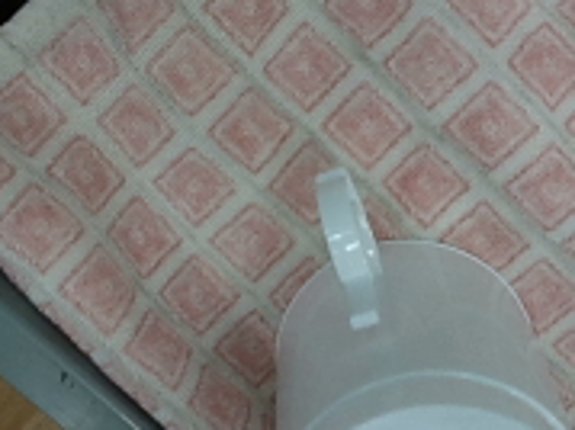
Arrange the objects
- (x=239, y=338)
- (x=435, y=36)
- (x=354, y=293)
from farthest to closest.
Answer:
1. (x=239, y=338)
2. (x=435, y=36)
3. (x=354, y=293)

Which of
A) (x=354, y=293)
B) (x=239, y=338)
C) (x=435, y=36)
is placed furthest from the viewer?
(x=239, y=338)

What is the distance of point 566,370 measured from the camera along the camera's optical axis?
0.901 ft

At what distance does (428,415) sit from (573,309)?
90 mm

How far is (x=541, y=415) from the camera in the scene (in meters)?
0.198

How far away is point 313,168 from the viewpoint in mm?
261

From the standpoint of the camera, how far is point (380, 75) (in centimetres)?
25.2

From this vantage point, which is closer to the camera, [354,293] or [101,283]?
[354,293]

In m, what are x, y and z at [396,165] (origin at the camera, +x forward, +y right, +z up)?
(0.259, 0.029, 0.013)

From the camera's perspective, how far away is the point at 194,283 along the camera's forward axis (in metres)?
0.270

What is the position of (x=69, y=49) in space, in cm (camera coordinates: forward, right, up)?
(25.6, -5.7, 4.3)

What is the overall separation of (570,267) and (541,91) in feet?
0.158

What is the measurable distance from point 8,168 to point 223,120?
56mm

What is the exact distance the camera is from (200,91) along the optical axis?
251 mm

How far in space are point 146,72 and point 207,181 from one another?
0.033 meters

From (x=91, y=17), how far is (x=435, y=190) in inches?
3.95

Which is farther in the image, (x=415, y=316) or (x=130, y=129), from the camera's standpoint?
(x=130, y=129)

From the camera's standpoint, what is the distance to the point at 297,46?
25.4 cm

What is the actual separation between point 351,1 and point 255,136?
0.043 m

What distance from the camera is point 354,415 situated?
7.64 inches

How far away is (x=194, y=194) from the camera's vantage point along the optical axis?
264mm

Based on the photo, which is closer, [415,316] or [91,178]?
[415,316]

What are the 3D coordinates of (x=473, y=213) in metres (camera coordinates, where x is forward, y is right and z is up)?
(0.260, 0.049, 0.000)
